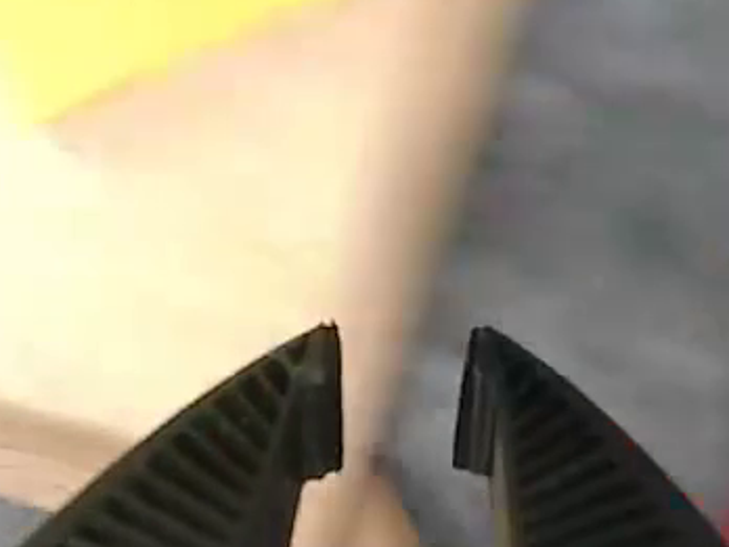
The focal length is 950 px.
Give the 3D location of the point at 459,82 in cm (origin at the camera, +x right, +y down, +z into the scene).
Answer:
(1.5, -3.0, 14.6)

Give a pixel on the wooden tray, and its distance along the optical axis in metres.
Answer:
(457, 105), 0.149 metres

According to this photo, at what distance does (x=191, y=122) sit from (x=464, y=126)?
4.3cm

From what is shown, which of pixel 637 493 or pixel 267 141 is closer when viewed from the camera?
pixel 637 493

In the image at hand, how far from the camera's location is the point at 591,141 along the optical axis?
5.98 inches

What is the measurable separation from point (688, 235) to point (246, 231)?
73 millimetres

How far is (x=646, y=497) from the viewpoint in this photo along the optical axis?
0.095 metres

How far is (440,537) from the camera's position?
17.2 cm

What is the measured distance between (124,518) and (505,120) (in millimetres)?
88

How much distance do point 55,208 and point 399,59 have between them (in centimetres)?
5.9

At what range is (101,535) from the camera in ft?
0.293

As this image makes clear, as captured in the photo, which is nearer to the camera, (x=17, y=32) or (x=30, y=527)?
(x=17, y=32)

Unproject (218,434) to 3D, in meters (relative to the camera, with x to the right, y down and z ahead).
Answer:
(-0.015, 0.017, 0.102)

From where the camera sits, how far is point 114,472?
97 millimetres

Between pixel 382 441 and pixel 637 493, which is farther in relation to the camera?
pixel 382 441

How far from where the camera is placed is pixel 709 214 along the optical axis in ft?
0.510

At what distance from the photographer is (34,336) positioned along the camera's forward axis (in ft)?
0.518

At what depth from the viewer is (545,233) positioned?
6.15 inches
